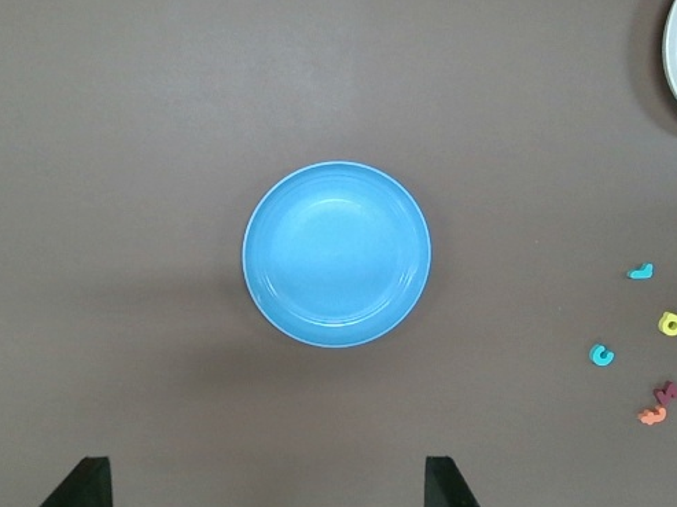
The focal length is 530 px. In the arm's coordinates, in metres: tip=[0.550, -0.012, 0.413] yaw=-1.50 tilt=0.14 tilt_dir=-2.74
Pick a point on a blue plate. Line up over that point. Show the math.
Blue plate: pixel (337, 241)
Where the gripper would land: (276, 242)
Error right in the picture ≈ 0.066 m
Error up in the picture ≈ -0.002 m
Picture right, in the arm's axes = (cos(yaw), sin(yaw)) = (cos(-1.50), sin(-1.50)) = (0.071, -0.997)
Picture up, in the arm's axes = (-sin(yaw), cos(yaw)) = (0.997, 0.071)
Move = error right × picture right + error up × picture up = 0.066 × (0.071, -0.997) + (-0.002) × (0.997, 0.071) = (0.003, -0.066) m
Target = tip + move = (0.550, -0.012) + (0.003, -0.066) = (0.553, -0.078) m
Length of the move = √(0.003² + (-0.066)²) = 0.066 m
Lined up before the move (within 0.02 m)? 0.066 ≥ 0.02, so no
